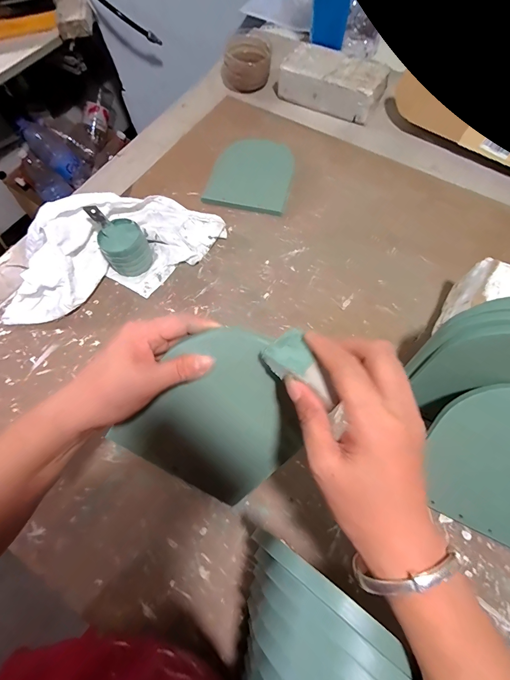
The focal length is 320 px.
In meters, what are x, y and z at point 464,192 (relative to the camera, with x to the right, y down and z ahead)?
(0.382, -0.270, 0.578)

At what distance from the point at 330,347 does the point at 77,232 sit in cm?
46.4

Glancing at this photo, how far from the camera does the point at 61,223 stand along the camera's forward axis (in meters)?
0.479

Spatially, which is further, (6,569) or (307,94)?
(6,569)

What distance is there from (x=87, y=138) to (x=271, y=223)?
47.90 inches

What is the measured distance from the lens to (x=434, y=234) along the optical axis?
21.33 inches

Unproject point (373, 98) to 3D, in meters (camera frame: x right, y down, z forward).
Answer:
(0.231, -0.470, 0.617)

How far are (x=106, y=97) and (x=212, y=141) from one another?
3.316ft

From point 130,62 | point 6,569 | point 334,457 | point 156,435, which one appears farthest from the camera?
point 6,569

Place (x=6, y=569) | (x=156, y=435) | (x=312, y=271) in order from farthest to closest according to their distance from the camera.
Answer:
(x=6, y=569) → (x=312, y=271) → (x=156, y=435)

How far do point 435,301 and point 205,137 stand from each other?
54.7 cm

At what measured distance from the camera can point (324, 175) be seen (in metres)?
0.602

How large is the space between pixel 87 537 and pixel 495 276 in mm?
580

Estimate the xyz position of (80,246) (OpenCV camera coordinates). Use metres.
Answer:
(-0.274, -0.146, 0.496)

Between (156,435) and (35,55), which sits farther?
(35,55)

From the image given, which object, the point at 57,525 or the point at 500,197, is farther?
the point at 500,197

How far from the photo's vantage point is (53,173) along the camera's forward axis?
1203 millimetres

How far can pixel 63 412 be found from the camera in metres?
0.233

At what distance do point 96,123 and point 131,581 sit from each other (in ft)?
5.126

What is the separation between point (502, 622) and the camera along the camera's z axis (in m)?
0.339

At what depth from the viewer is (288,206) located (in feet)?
1.864

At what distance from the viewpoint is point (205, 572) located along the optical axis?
35.8 cm

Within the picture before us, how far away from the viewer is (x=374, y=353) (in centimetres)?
20.5
